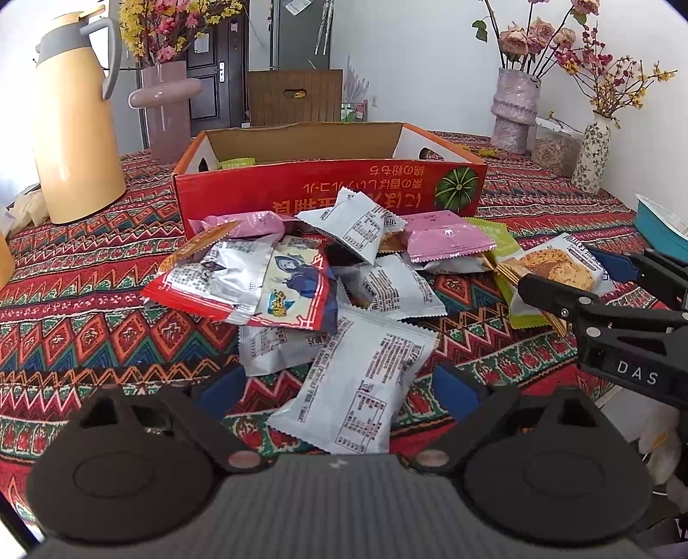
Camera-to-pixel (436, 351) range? Roughly 194 millimeters from the viewpoint.
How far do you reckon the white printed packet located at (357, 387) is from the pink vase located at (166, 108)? Approximately 591 millimeters.
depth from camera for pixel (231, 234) It's about 218 millimeters away.
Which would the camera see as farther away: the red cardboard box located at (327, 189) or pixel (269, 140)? Pixel (269, 140) is deeper.
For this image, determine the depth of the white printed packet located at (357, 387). The camera is 146 millimeters from the white printed packet located at (357, 387).
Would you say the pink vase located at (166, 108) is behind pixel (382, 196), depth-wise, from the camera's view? yes
